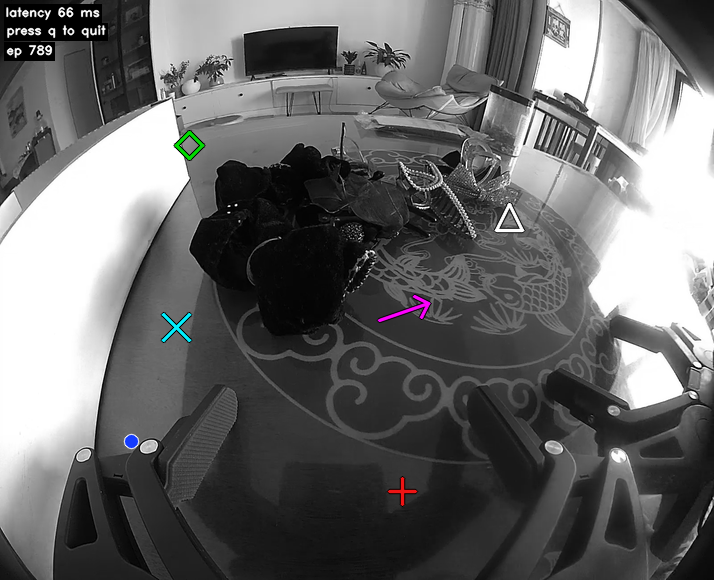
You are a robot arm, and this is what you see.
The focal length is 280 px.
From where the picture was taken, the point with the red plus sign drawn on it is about 96mm away.
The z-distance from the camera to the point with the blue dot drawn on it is 96mm.
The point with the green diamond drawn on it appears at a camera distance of 333mm.
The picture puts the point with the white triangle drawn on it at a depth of 230mm.
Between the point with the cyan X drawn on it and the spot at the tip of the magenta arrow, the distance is 150mm.
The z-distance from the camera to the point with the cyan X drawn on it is 138mm.
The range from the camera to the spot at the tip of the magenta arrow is 157mm.
